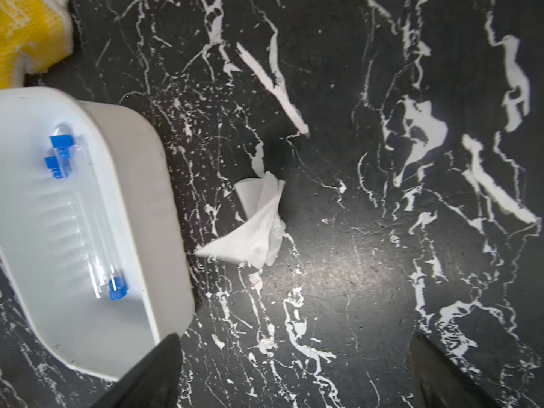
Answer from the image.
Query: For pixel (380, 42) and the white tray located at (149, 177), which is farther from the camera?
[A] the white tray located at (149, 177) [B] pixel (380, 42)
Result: A
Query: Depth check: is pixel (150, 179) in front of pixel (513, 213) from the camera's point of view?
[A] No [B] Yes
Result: A
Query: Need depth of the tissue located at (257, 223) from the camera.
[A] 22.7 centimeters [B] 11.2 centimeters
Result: A
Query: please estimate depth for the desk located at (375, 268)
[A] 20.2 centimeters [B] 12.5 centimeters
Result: A
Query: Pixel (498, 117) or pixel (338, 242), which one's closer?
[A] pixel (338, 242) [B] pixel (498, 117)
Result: B
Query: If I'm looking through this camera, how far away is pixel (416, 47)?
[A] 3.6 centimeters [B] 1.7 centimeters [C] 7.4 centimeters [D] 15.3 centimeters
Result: D
